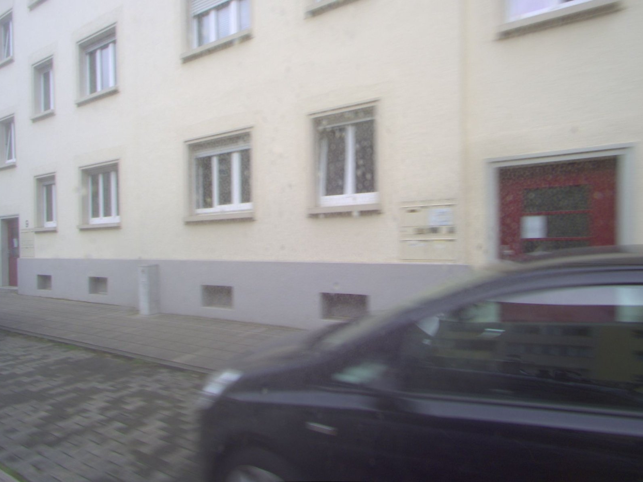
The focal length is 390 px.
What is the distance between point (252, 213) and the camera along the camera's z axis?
6888 mm

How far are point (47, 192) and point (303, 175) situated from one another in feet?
30.7

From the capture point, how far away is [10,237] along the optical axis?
1313 cm

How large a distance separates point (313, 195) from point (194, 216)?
8.66ft

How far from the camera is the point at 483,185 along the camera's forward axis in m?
5.12

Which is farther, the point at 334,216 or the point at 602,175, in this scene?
the point at 334,216

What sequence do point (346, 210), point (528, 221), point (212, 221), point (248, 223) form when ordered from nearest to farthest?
point (528, 221) < point (346, 210) < point (248, 223) < point (212, 221)

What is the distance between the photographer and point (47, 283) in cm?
1145

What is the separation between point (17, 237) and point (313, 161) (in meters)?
11.9

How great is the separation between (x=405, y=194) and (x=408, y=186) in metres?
0.11

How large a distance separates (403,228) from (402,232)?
2.1 inches

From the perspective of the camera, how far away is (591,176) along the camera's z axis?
4.66 metres

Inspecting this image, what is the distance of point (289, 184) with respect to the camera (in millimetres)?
6553

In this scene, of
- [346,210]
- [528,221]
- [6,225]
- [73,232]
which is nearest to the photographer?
[528,221]

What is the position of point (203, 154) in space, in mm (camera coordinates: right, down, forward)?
(-2345, -1658, 7858)

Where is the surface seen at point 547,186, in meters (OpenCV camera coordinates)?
(2.80, -0.65, 4.90)

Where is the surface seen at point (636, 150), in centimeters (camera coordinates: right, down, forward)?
(345, -95, 432)

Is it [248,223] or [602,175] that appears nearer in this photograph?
[602,175]

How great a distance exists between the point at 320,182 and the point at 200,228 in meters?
2.73

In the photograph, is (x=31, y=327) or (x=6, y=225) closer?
(x=31, y=327)

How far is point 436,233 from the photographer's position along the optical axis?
5239mm

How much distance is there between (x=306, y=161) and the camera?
639 centimetres

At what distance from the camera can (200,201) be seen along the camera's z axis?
8.08 meters
